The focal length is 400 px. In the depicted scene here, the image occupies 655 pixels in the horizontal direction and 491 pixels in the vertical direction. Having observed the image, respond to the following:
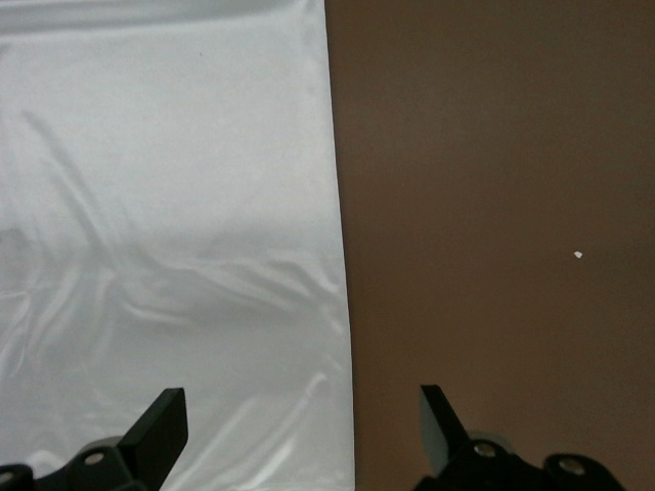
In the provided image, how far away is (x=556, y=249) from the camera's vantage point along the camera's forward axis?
19.83 inches

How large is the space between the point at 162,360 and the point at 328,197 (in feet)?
1.028

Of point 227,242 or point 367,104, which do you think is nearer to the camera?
point 367,104

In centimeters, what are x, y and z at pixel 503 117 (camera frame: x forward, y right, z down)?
(47.2, 20.7, -15.6)

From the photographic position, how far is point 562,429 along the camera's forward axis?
0.555m

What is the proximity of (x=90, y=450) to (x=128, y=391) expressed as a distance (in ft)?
1.671

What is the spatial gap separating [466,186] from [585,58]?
0.198 meters

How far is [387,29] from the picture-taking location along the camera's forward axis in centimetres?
45.3

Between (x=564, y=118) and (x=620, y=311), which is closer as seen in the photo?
(x=564, y=118)

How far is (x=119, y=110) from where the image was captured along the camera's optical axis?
1.541 feet

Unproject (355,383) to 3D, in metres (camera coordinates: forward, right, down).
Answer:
(0.541, 0.035, 0.186)

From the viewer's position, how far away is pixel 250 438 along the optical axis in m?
0.556

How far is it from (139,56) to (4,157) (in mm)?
210

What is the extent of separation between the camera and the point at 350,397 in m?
0.542

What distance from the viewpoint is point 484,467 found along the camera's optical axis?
97 mm

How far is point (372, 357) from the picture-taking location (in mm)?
534

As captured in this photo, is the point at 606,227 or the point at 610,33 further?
the point at 606,227
